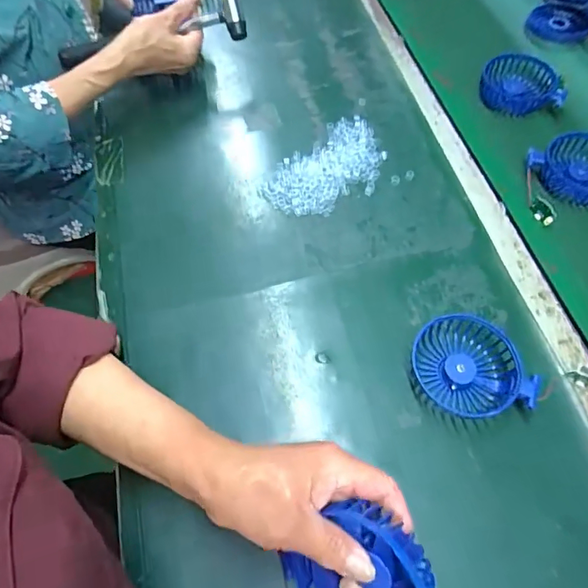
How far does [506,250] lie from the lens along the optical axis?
0.459 meters

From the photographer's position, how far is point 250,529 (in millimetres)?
257

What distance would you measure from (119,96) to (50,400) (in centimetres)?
43.2

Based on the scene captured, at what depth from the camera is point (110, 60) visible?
50.0cm

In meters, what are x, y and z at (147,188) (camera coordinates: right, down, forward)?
(-0.176, -0.126, 0.528)

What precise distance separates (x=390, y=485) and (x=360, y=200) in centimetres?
31.5

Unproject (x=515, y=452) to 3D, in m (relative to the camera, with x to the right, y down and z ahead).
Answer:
(0.184, 0.131, 0.365)

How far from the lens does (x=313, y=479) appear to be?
265mm

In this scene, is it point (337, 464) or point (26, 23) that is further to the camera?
point (26, 23)

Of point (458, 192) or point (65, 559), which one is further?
point (458, 192)

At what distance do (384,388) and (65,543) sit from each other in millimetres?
268

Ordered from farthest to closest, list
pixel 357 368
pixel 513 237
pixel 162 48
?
1. pixel 162 48
2. pixel 513 237
3. pixel 357 368

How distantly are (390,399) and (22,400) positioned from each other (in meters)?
0.296

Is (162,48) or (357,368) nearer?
(357,368)

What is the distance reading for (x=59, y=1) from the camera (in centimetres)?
56.4

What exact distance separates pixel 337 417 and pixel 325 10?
0.611 m

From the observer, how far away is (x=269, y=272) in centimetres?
46.1

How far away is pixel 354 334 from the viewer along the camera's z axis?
42.3 centimetres

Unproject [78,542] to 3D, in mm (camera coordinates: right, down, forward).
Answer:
(-124, 142, 252)

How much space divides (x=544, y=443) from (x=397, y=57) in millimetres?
517

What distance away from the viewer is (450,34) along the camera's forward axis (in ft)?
3.271

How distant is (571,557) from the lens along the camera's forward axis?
0.326 meters

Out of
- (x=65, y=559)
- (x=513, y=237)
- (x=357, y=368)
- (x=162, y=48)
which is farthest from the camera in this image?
(x=162, y=48)
